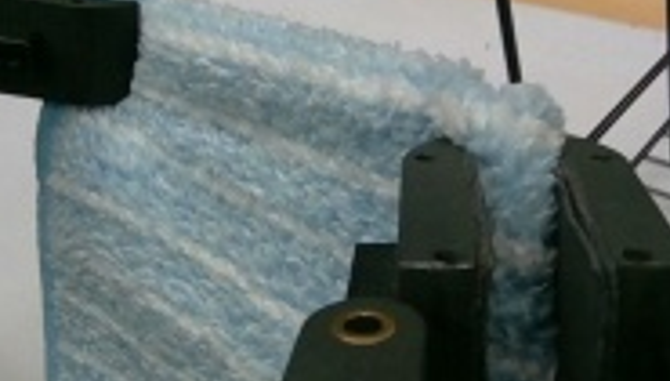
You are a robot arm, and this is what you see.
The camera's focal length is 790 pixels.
Input: Camera-to-cloth @ (523, 241) range?
1. 9.4cm
2. 19.8cm
Output: 1
Input: Of the surface at (660, 157) and the surface at (190, 353), which has the smaller depth?
1. the surface at (660, 157)
2. the surface at (190, 353)
Output: 2
Input: Estimate the camera's range to the surface at (67, 364).
1. 2.8cm
2. 10.5cm
3. 20.2cm
4. 5.4cm
Output: 3
Input: Between the surface at (74, 208) and the surface at (324, 172), which is nearer the lens?
1. the surface at (324, 172)
2. the surface at (74, 208)
Output: 1
Input: Give me the range from the camera to the surface at (175, 121).
1. 17.1cm
2. 24.9cm
3. 11.7cm
Output: 1
Input: Quick one: depth of the surface at (566, 59)?
1. 44.0cm
2. 79.4cm
3. 143.3cm
Output: 1
Input: How far does the surface at (74, 208) sit from the cloth @ (523, 241)?
1. 8.0cm
2. 12.6cm
3. 31.2cm
4. 19.8cm
Output: 2
